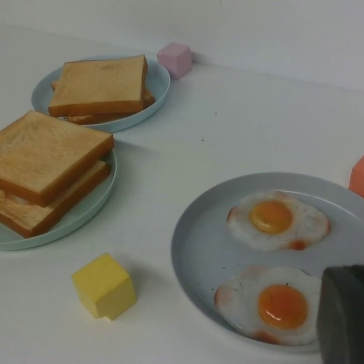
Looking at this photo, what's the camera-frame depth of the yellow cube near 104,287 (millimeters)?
352 millimeters
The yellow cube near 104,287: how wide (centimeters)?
4.4 centimeters
